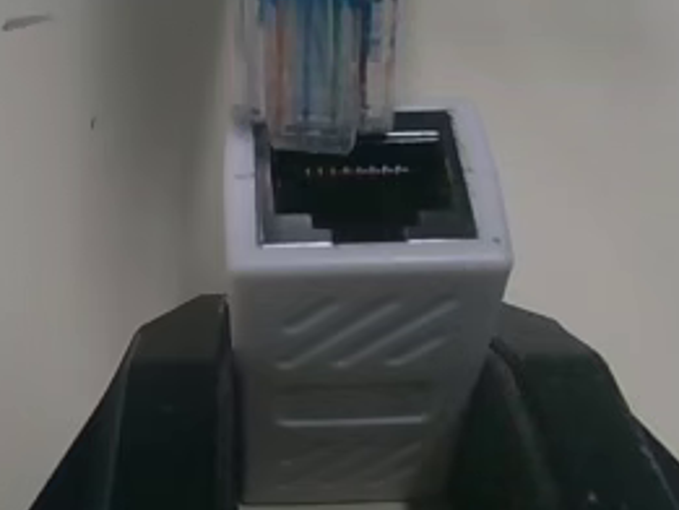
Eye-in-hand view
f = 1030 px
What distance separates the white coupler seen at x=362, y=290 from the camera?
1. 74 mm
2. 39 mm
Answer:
1
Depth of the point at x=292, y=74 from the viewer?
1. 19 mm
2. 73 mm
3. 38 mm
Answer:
2
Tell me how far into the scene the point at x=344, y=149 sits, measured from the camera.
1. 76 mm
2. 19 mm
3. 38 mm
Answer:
1
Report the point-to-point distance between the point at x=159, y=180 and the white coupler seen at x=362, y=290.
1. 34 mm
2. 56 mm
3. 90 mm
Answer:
2
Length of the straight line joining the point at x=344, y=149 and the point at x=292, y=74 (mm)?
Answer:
7 mm
